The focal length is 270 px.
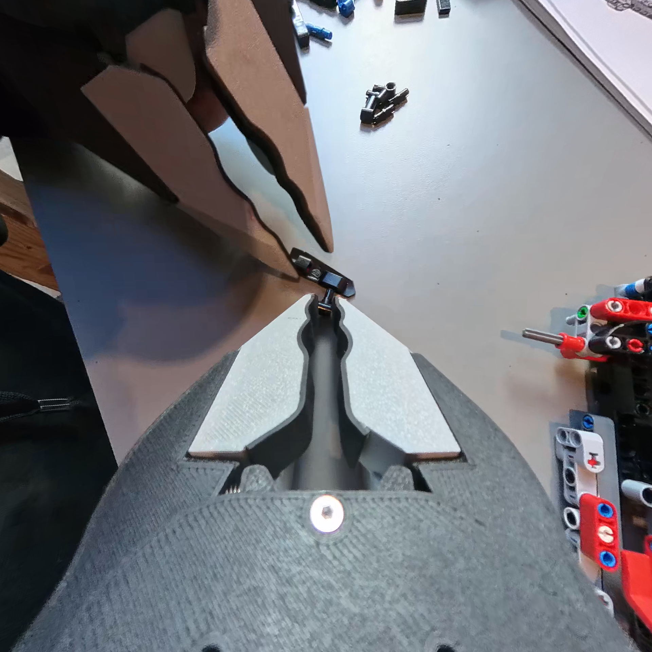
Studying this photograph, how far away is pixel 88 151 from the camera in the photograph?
204mm

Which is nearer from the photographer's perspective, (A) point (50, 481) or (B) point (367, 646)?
(B) point (367, 646)

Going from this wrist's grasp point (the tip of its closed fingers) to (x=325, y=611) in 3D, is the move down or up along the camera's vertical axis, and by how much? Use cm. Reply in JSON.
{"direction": "down", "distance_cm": 5.5}

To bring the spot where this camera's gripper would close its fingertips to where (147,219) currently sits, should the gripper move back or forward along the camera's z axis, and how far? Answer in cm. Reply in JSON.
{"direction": "forward", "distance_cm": 3.1}

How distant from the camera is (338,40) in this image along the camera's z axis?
209 mm

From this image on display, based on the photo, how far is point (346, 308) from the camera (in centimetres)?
12.1

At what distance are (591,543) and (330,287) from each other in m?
0.153

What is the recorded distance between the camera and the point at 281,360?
92 mm

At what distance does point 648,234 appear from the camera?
0.150m

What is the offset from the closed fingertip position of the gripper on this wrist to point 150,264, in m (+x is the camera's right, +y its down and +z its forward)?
(-0.112, -0.025, 0.022)

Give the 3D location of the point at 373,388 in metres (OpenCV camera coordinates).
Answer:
(0.014, 0.019, 0.081)

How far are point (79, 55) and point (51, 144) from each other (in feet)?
0.611

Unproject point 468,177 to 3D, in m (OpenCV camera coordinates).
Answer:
(0.089, -0.092, 0.170)

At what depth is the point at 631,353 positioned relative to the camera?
11.1 cm

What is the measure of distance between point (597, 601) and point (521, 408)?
0.106m

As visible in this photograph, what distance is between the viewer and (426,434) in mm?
68

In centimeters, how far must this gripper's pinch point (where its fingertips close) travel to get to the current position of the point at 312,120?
13.7

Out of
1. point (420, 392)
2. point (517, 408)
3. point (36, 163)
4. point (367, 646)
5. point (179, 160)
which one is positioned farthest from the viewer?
point (36, 163)

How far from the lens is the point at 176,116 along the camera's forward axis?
0.101 metres

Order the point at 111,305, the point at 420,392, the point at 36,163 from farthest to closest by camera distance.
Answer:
1. the point at 36,163
2. the point at 111,305
3. the point at 420,392

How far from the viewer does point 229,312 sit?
162 millimetres

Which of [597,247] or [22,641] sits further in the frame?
[597,247]

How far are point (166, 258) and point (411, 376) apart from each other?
167 millimetres

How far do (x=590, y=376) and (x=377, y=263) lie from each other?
0.121m

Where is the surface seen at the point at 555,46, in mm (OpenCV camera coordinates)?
(158, -192, 188)

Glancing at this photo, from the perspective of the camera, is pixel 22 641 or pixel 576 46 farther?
pixel 576 46

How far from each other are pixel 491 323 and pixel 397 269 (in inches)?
2.29
